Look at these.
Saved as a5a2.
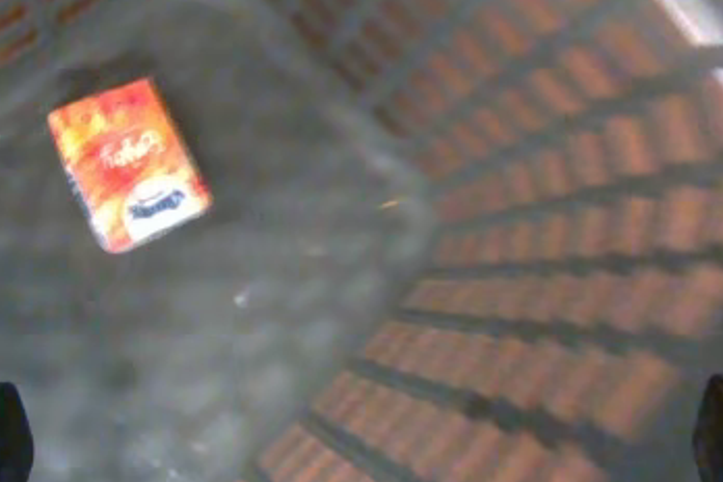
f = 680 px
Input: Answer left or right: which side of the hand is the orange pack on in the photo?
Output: Left.
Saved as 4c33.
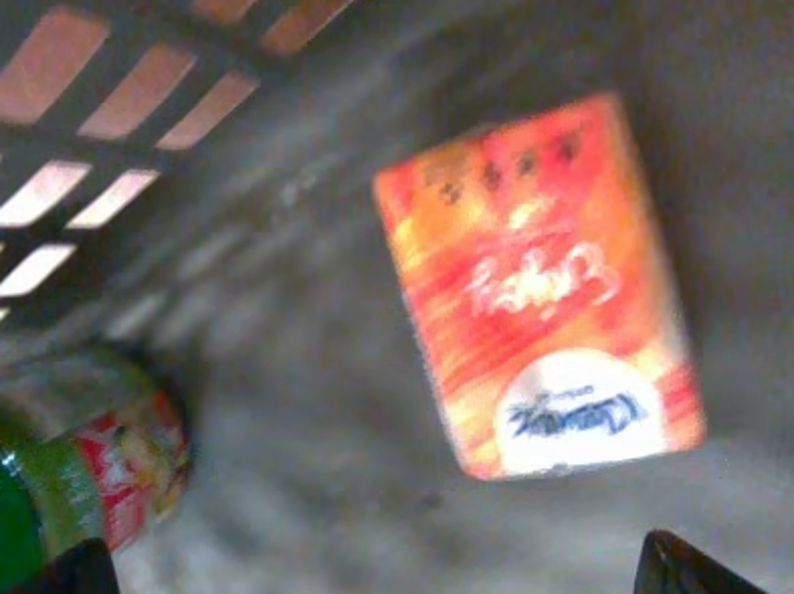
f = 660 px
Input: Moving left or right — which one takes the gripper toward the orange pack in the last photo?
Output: Right.
